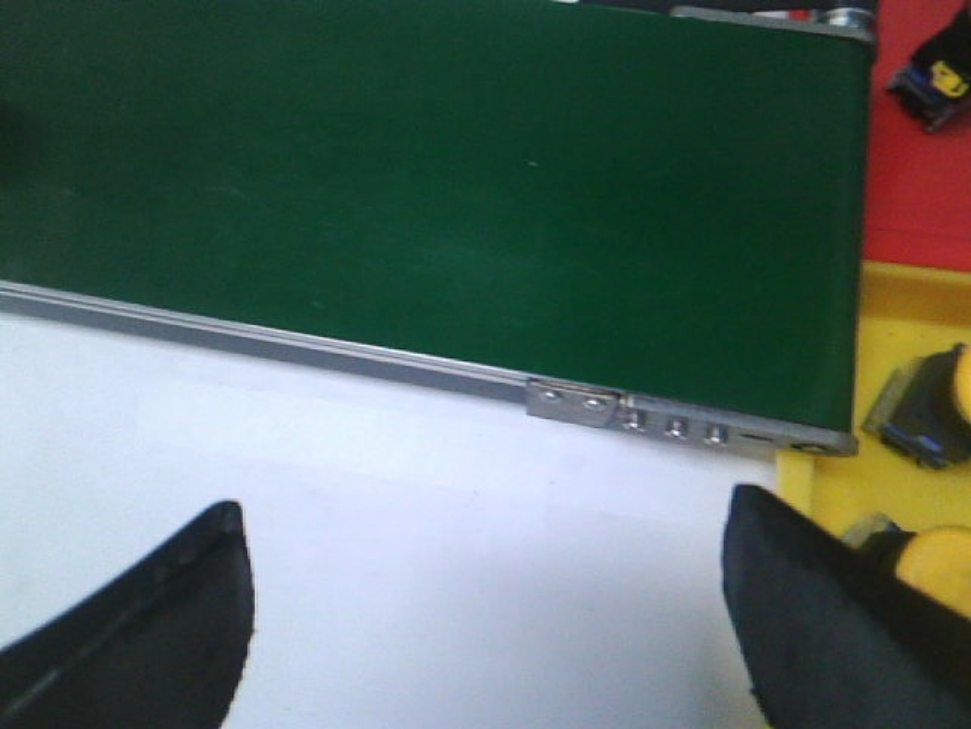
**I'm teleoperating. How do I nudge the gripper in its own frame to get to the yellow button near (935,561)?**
Approximately 138 millimeters to the right, 74 millimeters down and 100 millimeters forward.

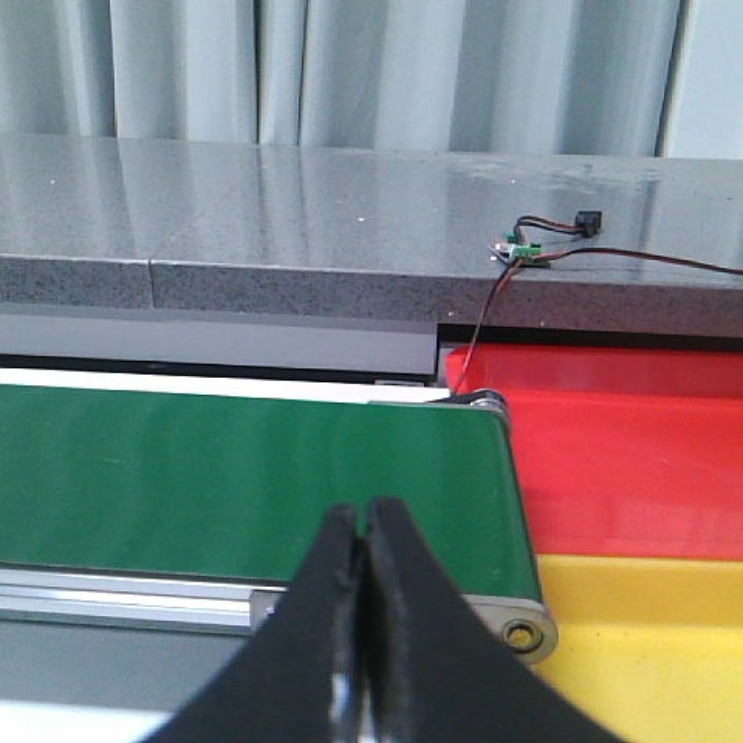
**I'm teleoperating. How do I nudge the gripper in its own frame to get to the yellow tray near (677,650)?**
Approximately 142 millimeters to the right, 180 millimeters down and 186 millimeters forward.

